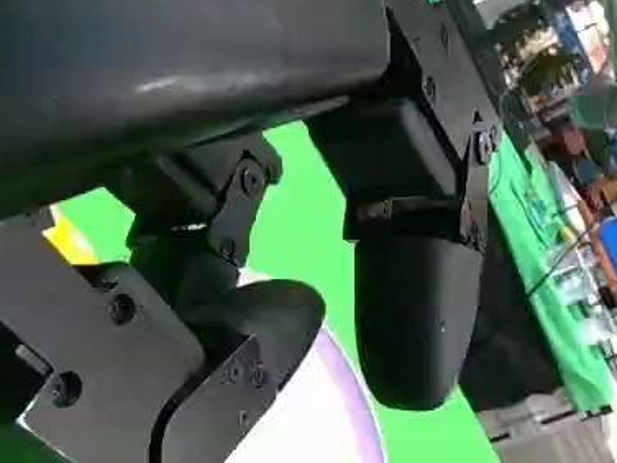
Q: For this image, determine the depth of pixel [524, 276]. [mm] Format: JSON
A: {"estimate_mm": 1044}
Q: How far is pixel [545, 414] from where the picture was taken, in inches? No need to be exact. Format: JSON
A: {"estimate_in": 41}
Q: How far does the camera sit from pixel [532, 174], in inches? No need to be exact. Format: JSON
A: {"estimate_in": 56}
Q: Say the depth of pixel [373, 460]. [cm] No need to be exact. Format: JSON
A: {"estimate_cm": 40}
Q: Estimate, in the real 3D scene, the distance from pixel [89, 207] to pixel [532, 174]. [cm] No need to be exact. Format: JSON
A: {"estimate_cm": 126}
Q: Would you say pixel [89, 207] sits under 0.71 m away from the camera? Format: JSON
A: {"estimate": true}
